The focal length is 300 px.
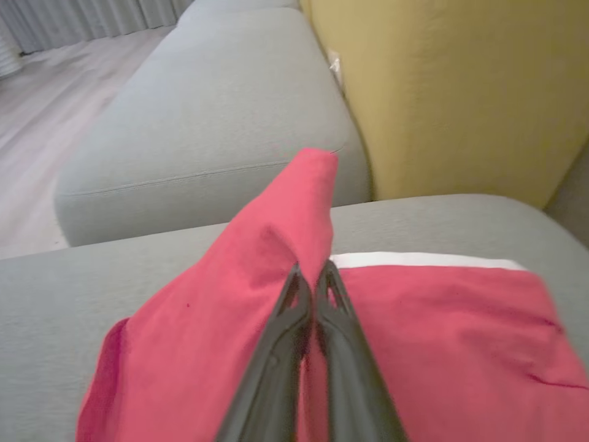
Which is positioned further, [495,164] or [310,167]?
[495,164]

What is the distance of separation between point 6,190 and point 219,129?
123.1 centimetres

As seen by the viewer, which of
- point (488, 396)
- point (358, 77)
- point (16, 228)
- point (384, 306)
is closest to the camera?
point (488, 396)

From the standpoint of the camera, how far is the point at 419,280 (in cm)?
19.9

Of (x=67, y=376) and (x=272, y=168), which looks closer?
(x=67, y=376)

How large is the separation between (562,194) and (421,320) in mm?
489

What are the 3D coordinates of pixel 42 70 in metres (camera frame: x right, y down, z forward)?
(-2.056, -1.230, 2.587)

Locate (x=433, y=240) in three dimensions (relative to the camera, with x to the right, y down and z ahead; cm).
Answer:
(13.6, 1.9, 28.8)

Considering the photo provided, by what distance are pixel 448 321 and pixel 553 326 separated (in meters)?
0.073

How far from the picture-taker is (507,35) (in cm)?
31.7

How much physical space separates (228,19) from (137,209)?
953mm

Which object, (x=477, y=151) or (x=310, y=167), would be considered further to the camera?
(x=477, y=151)

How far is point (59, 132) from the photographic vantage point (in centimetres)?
157.6

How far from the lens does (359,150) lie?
526 millimetres

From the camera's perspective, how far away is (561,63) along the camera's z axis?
333 millimetres

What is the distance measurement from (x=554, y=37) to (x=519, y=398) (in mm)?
377

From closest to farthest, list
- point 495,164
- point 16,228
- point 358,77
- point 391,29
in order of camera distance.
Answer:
point 391,29, point 495,164, point 358,77, point 16,228

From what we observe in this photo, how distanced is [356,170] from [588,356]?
0.389 meters

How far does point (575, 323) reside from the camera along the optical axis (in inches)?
8.41

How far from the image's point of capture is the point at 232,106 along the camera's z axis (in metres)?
0.595

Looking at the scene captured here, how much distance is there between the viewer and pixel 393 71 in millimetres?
395

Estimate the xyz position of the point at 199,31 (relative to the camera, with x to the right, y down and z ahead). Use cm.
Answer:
(-31.5, -62.9, 106.0)

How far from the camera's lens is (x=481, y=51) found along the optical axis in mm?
329
